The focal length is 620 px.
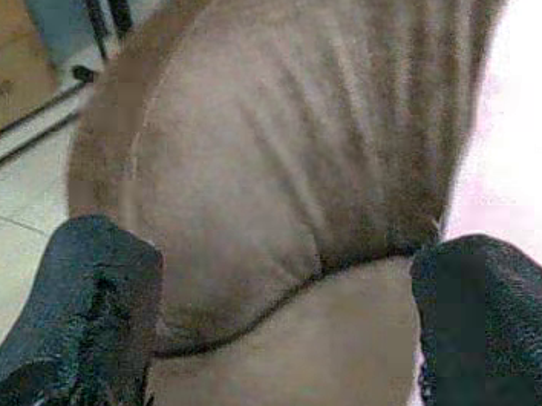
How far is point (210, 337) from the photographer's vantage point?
0.602m

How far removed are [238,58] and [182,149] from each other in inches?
3.94

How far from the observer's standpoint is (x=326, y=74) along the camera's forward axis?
59.7 centimetres

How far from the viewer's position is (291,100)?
0.589m

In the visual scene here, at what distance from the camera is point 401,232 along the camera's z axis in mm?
671

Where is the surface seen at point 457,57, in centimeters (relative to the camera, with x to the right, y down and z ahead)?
(17.5, -13.7, 59.4)

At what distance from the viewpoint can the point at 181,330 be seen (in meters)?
0.582

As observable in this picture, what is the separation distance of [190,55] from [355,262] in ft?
0.951

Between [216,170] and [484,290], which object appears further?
[216,170]

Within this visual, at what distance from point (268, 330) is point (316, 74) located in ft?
0.839

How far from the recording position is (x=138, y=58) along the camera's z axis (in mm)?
558

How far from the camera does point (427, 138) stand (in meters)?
0.618

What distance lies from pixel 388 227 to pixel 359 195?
0.179 feet

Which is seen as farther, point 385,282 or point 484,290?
point 385,282

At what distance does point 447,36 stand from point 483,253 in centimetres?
54.5

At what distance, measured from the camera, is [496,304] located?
0.078m

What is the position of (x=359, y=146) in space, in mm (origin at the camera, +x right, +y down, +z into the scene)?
(87, -56, 623)

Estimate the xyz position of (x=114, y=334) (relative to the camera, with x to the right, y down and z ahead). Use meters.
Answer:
(-0.018, 0.015, 0.069)

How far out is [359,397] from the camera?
539 mm

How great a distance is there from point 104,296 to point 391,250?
0.635 m
